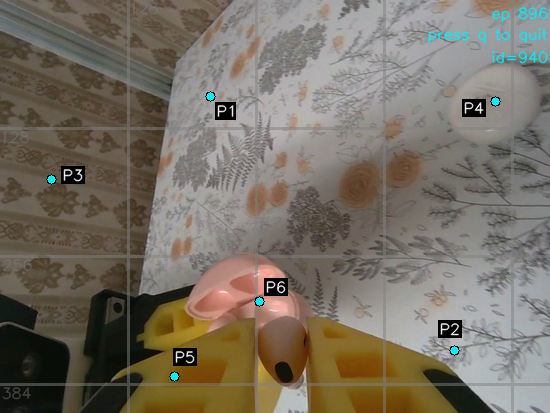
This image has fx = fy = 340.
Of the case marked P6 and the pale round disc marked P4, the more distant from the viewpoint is the pale round disc.
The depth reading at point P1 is 572 mm.
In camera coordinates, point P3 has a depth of 644 mm.
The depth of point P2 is 205 mm.
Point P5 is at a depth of 65 mm.
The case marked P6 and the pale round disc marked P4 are 180 mm apart.
